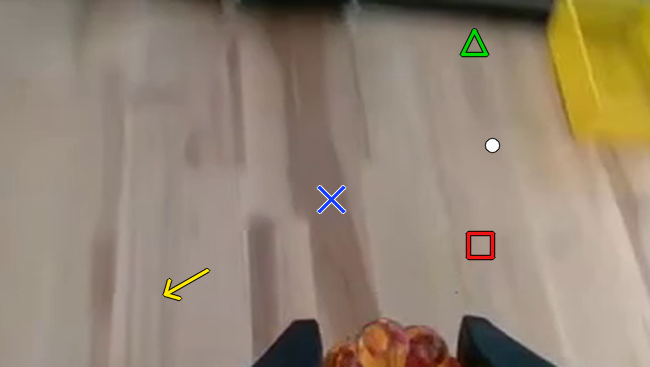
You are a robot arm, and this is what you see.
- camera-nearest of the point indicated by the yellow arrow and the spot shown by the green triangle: The point indicated by the yellow arrow
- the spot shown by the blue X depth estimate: 18.9 inches
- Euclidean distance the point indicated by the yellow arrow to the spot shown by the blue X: 5.5 inches
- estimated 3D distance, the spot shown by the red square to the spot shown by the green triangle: 8.6 inches
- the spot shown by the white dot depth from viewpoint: 21.3 inches
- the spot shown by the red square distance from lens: 19.0 inches
